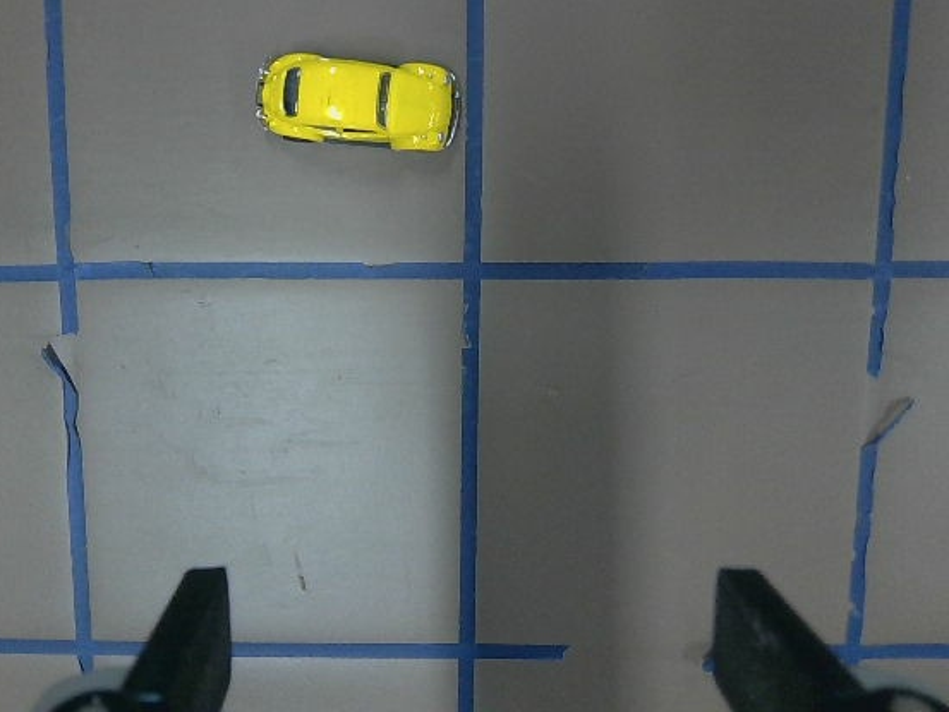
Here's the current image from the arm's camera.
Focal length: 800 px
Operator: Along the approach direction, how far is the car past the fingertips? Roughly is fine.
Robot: 284mm
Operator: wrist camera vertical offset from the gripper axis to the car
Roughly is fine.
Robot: 136mm up
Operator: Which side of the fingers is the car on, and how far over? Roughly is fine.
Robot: 63mm to the left
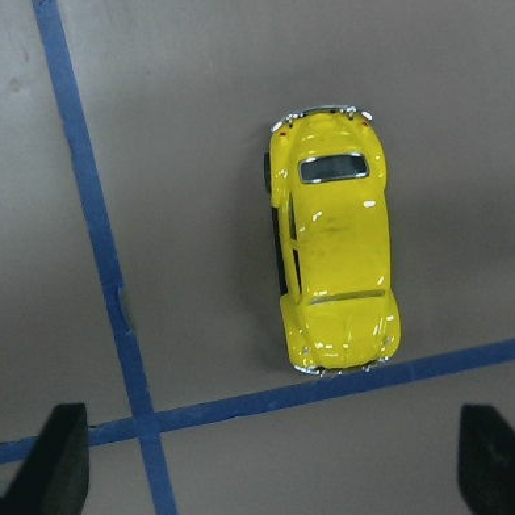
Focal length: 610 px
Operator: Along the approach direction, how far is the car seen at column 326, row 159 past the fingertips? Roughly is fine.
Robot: 82mm
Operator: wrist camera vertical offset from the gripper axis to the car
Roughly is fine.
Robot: 65mm up
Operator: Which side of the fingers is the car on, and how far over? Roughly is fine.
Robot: 28mm to the right
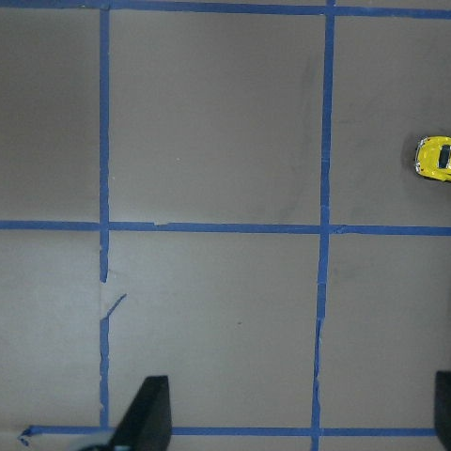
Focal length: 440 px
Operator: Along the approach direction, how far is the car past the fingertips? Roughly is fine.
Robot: 313mm
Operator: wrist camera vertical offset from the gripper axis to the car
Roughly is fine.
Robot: 94mm up
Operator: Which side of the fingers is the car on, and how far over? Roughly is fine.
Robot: 175mm to the right
